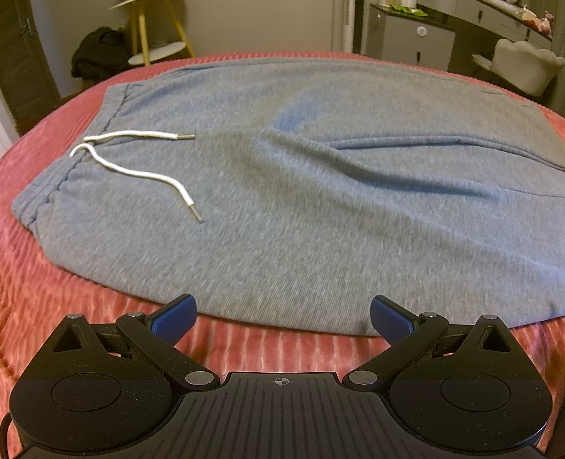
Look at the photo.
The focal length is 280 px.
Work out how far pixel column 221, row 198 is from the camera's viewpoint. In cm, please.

About 25.2 cm from the camera.

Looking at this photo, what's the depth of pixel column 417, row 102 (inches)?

I'd estimate 13.4 in.

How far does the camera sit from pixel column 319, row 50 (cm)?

Somewhere near 163.6 cm.

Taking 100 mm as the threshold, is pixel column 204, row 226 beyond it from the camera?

yes

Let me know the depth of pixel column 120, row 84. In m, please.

Maybe 0.415 m.

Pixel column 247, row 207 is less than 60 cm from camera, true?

yes

